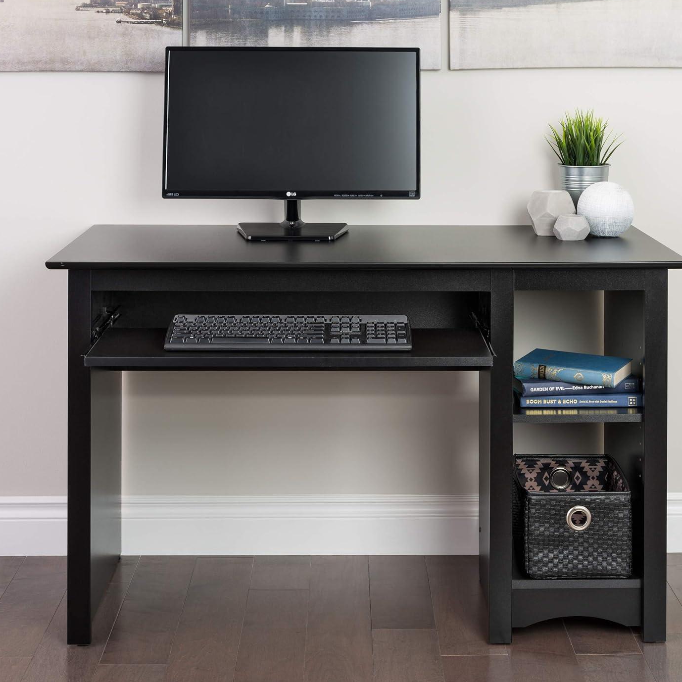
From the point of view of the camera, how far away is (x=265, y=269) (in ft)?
7.00

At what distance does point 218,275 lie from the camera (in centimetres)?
215

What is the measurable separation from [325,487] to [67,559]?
0.76 m

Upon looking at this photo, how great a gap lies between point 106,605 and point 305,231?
113cm

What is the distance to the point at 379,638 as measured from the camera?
227cm

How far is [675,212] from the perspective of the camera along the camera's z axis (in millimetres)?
2637

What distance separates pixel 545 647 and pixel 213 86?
1.67 m

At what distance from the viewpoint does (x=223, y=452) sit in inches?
108

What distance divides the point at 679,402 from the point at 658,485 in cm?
59

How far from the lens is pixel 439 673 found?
2115 millimetres

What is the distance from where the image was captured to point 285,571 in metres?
2.64

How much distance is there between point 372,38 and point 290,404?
3.54ft

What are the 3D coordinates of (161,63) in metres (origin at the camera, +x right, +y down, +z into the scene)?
(-0.51, -0.78, 2.56)

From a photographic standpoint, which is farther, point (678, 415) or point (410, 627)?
point (678, 415)

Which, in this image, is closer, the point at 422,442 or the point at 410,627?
the point at 410,627

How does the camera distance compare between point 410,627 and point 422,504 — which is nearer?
point 410,627

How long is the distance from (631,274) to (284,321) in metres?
0.82

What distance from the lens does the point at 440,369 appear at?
2119 mm

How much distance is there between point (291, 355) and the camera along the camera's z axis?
2.05 m

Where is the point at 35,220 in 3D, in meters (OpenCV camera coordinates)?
(-0.88, -0.35, 2.65)

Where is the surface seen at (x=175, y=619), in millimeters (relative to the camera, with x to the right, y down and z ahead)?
(-426, 718, 2364)
